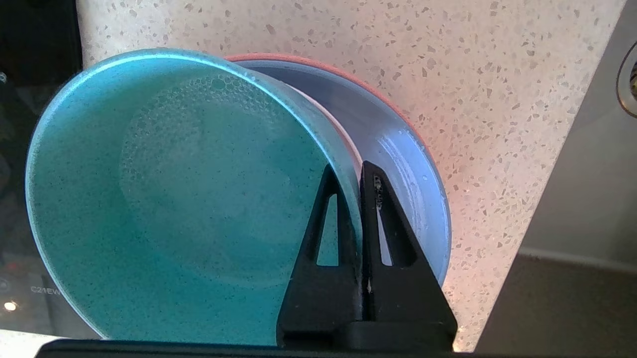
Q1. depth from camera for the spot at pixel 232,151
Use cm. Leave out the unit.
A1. 16.6

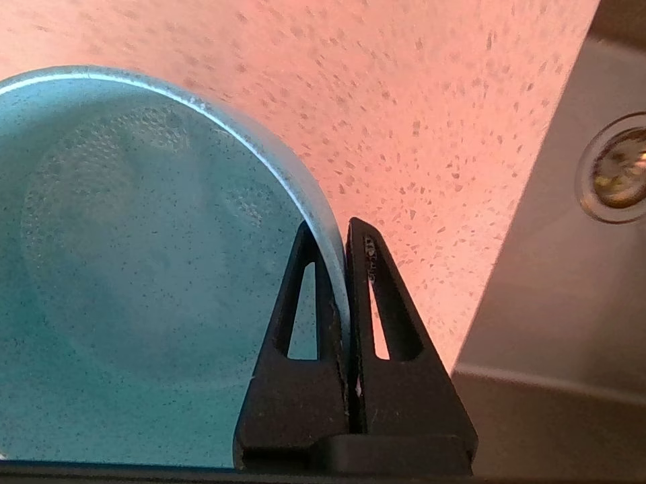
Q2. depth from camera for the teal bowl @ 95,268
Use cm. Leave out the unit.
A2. 16.7

